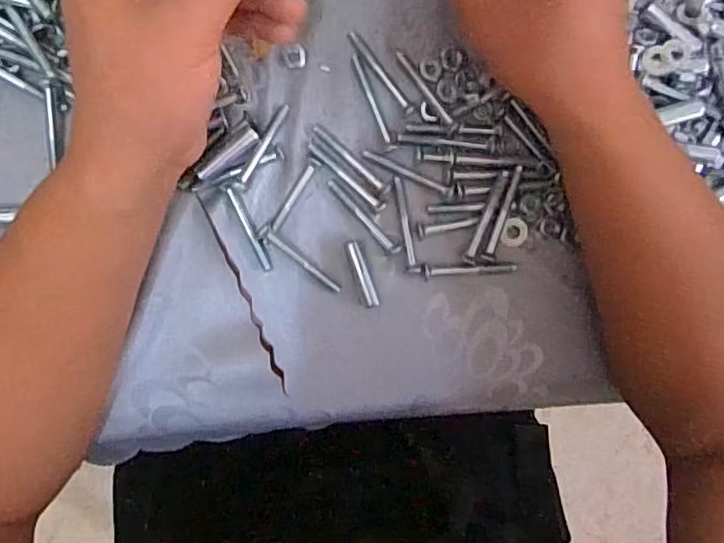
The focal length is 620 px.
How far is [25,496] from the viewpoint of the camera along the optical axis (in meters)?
0.302

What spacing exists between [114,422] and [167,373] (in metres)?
0.042

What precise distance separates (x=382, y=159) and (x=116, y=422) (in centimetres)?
21.5

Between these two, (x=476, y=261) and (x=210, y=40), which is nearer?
(x=210, y=40)

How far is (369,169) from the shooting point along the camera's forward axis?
1.156ft

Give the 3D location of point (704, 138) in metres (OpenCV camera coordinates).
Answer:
(0.201, -0.078, 0.362)

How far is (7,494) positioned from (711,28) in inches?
17.70

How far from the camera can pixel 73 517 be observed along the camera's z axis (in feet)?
3.711

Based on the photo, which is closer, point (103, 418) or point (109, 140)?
point (109, 140)

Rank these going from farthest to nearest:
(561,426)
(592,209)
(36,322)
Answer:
(561,426), (592,209), (36,322)

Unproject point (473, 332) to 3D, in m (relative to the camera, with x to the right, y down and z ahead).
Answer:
(0.066, 0.036, 0.368)

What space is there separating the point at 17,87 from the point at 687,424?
1.329 ft

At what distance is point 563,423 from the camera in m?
1.184

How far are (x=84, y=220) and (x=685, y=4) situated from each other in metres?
0.345

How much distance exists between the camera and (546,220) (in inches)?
14.34

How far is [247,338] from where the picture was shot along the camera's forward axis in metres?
0.354

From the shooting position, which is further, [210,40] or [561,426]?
[561,426]

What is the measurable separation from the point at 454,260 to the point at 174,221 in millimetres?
161

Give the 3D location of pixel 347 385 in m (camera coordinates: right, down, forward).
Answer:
(-0.009, 0.067, 0.365)

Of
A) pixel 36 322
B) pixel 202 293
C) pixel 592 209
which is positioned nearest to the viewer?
pixel 36 322

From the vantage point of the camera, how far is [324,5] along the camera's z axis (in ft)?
1.137

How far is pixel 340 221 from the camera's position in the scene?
355 millimetres

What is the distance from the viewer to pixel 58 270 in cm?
27.4
